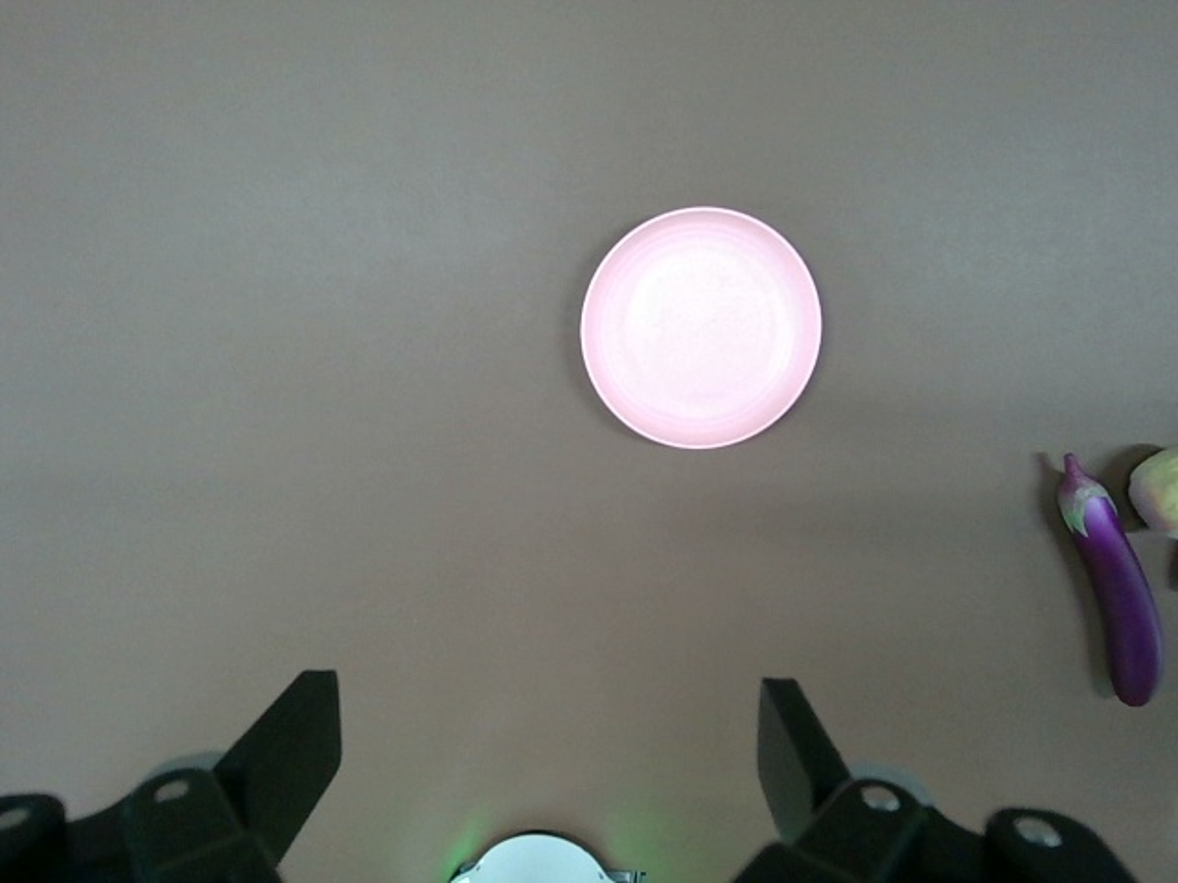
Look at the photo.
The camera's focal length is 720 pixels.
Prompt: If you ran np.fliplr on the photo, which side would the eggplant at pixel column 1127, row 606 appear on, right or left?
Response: left

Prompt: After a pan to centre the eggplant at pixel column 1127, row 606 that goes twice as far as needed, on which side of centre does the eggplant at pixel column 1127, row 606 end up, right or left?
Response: left

